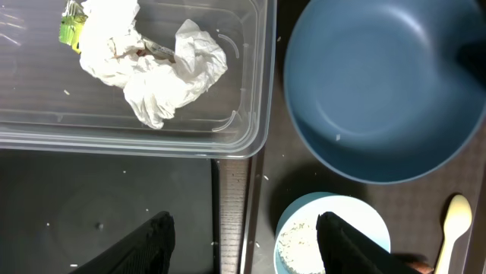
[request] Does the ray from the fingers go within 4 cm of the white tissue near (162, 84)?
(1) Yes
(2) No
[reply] (2)
